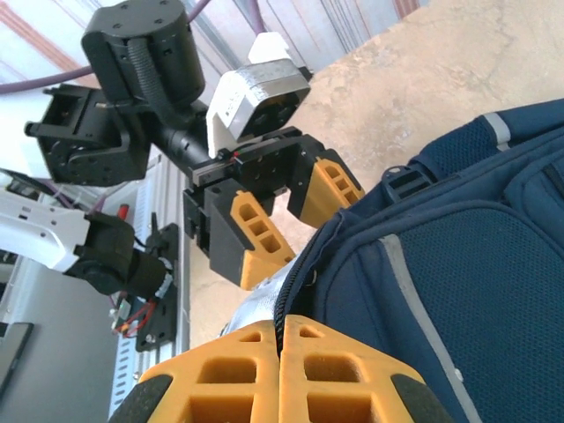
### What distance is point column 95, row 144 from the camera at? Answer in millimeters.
Roughly 265 mm from the viewpoint.

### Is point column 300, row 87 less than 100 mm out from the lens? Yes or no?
no

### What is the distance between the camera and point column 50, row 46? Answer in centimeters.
53.8 cm or so.

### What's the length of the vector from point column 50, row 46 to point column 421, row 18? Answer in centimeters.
~57.2 cm

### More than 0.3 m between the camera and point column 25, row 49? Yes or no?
yes

